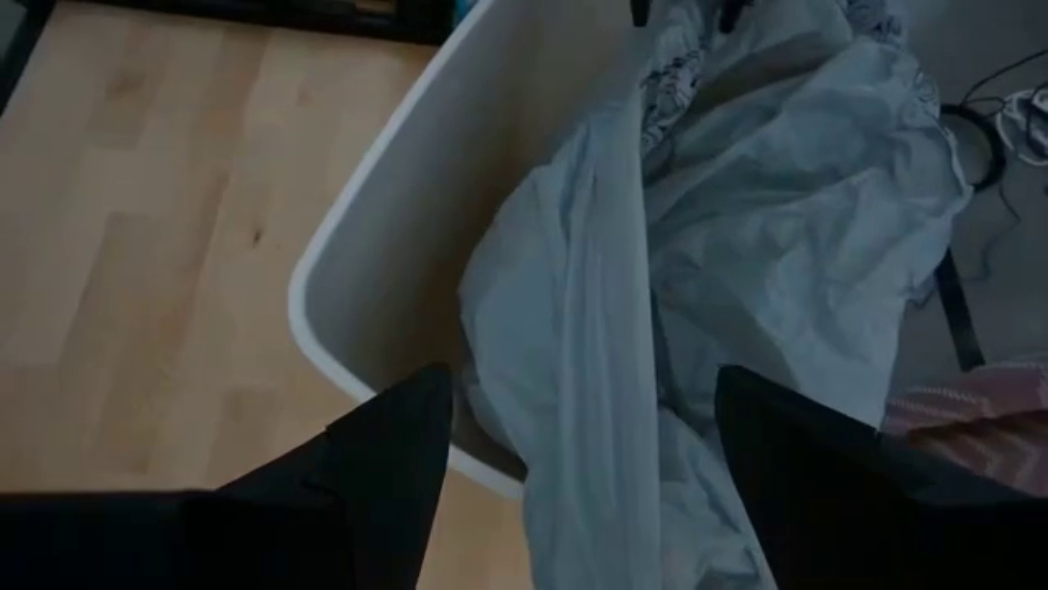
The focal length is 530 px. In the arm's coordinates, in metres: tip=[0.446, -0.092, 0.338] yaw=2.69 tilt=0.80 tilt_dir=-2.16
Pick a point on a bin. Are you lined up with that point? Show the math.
Bin: at (496, 97)
Spot straight below the gripper: (551, 421)
Gap right in the image: about -0.015 m
Gap up in the image: about 0.159 m
Image right, in the arm's axes = (cos(yaw), sin(yaw)) = (cos(2.69), sin(2.69)) = (-0.900, 0.436)
Image up, in the arm's axes = (-sin(yaw), cos(yaw)) = (-0.436, -0.900)
Move = gap right * image right + gap up * image up = -0.015 * (-0.900, 0.436) + 0.159 * (-0.436, -0.900) = (-0.056, -0.150) m
Target = tip + move = (0.446, -0.092) + (-0.056, -0.150) = (0.390, -0.242) m
Length of the move = sqrt((-0.056)^2 + (-0.150)^2) = 0.160 m
Lined up (within 0.02 m)? 0.160 >= 0.02, so no
